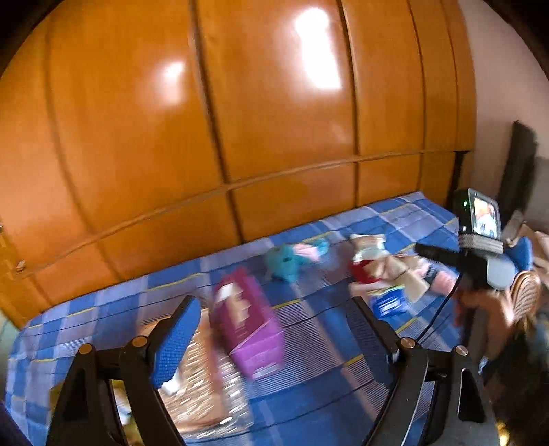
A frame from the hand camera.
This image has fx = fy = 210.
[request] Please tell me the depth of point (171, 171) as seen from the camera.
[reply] It's about 41.8 centimeters away.
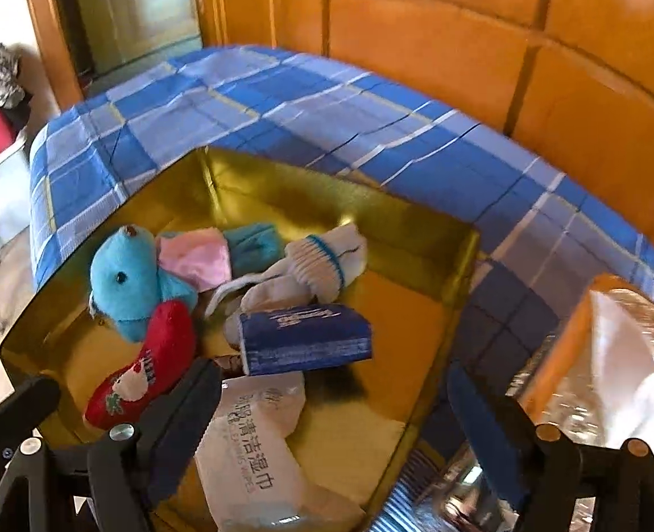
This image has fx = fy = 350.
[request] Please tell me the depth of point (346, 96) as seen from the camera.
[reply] It's about 47.1 centimeters away.
